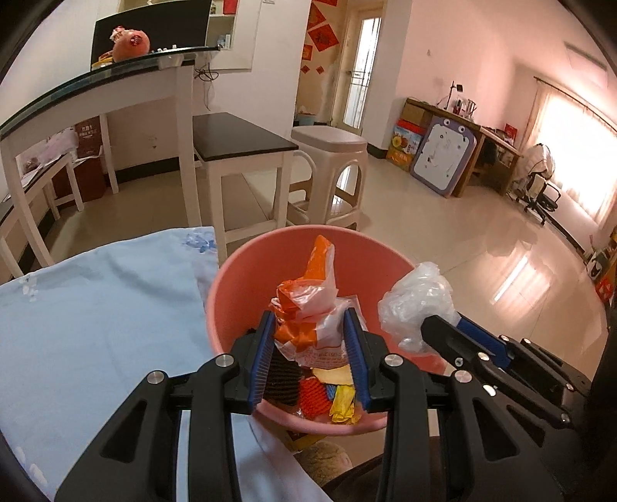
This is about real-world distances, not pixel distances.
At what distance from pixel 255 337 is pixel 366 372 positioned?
1.90 inches

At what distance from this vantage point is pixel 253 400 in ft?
0.217

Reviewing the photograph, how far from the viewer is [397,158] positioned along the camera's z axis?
221.0 centimetres

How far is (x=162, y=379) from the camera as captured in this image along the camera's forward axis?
2.52 inches

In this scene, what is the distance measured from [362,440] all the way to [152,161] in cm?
198.3

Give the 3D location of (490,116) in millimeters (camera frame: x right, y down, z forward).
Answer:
(2968, -2251, 2531)

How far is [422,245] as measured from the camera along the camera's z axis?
1.266 meters

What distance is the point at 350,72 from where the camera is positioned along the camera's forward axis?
2.442 meters

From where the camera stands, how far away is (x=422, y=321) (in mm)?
133

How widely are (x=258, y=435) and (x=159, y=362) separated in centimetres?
10.4

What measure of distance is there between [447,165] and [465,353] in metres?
2.206

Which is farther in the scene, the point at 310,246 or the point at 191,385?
the point at 310,246

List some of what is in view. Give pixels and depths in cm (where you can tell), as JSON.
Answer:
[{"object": "beige plastic stool", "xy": [331, 170], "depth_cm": 84.9}, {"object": "whiteboard", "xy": [442, 154], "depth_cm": 178.3}, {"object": "bag", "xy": [417, 304], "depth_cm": 13.6}, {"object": "glass-topped white table", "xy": [96, 88]}, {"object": "pink plastic bin", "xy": [246, 278], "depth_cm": 23.6}]

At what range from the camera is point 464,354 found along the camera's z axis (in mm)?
96

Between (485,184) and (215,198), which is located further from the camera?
(485,184)

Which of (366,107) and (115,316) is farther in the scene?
(366,107)

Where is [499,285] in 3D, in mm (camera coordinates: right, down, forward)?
(1200, 196, 1133)

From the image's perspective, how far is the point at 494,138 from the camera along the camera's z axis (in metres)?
1.568
